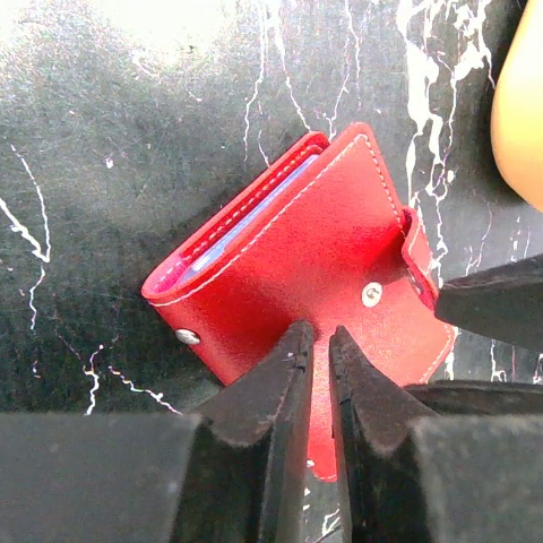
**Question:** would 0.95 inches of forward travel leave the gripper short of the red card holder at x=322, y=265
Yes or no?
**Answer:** No

